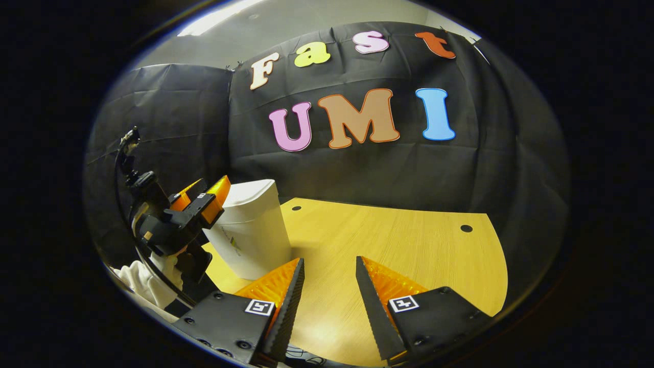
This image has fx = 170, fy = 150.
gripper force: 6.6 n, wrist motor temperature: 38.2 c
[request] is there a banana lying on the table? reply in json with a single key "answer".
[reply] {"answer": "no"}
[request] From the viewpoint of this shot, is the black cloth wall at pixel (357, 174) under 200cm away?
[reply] Yes.
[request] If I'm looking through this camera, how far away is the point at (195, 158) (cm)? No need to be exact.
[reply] 84
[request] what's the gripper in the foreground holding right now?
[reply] it isn't holding anything, its jaws are open and empty.
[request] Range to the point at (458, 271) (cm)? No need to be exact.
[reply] 31
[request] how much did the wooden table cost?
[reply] can't tell from a photo
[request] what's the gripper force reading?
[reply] 6.6 n
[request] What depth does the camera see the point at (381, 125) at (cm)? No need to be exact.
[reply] 65
